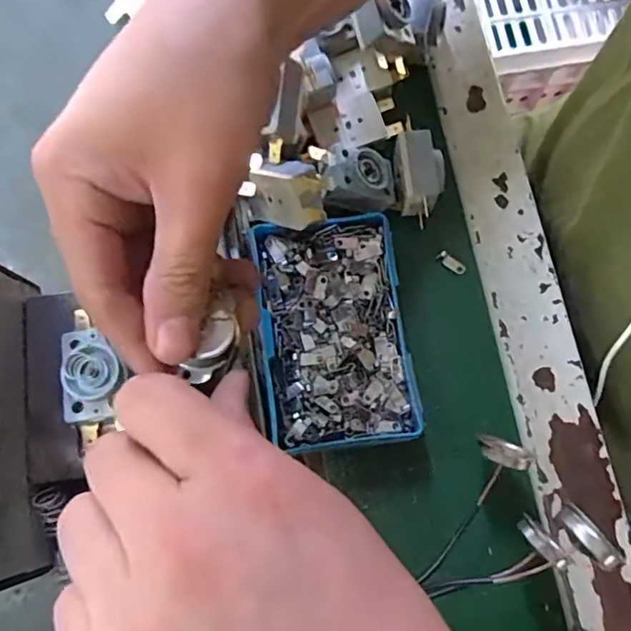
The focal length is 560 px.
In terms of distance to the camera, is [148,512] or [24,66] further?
[24,66]

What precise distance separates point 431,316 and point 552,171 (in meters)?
0.136

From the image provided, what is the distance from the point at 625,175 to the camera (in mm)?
267

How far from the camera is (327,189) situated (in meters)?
0.288

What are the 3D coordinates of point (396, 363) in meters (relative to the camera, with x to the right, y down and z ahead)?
(0.040, 0.024, 0.279)

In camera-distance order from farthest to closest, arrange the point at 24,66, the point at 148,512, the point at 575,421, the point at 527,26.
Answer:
the point at 527,26, the point at 24,66, the point at 575,421, the point at 148,512

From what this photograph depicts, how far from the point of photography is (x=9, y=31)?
314mm

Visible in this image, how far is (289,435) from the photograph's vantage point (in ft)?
0.880

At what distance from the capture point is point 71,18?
31.3 cm

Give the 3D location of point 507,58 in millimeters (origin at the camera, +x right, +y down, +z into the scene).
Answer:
(196, -263, 578)

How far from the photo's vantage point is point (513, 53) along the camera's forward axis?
586 millimetres

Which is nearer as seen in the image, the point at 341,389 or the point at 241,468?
the point at 241,468

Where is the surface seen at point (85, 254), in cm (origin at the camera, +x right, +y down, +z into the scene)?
(-7.3, -1.9, 18.0)

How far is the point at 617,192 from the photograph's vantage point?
27.4cm

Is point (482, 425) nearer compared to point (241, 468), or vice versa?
point (241, 468)

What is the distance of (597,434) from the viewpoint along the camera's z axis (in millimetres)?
277

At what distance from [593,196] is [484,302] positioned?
0.076m

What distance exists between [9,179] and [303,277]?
0.519ft

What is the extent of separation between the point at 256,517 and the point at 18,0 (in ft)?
1.068

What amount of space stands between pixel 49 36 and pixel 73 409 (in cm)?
21.1

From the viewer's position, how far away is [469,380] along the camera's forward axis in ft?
0.959

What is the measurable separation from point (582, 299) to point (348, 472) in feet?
0.522

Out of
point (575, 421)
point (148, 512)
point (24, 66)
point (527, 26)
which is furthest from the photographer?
point (527, 26)
